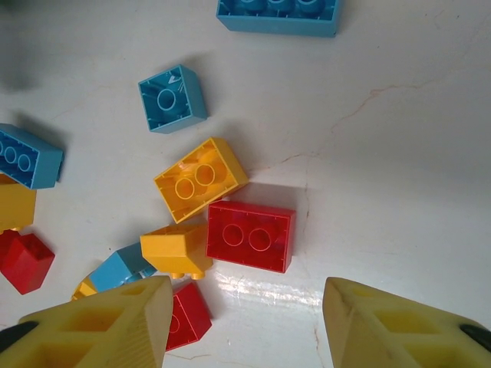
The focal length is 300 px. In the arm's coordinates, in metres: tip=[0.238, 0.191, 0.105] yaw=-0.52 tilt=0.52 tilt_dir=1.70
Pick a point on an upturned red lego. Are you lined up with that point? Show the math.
Upturned red lego: at (250, 236)
Where the gripper would land: (291, 240)
Error right in the picture ≈ -0.023 m
Error up in the picture ≈ 0.000 m
Picture right, in the arm's axes = (cos(yaw), sin(yaw)) = (cos(-0.52), sin(-0.52)) = (0.868, -0.497)
Picture up, in the arm's axes = (-sin(yaw), cos(yaw)) = (0.497, 0.868)
Move = error right × picture right + error up × picture up = -0.023 × (0.868, -0.497) + 0.000 × (0.497, 0.868) = (-0.020, 0.011) m
Goal = tip + move = (0.238, 0.191) + (-0.020, 0.011) = (0.218, 0.202) m
Length of the move = √((-0.020)² + 0.011²) = 0.023 m
Lined up (within 0.02 m)? 0.023 ≥ 0.02, so no
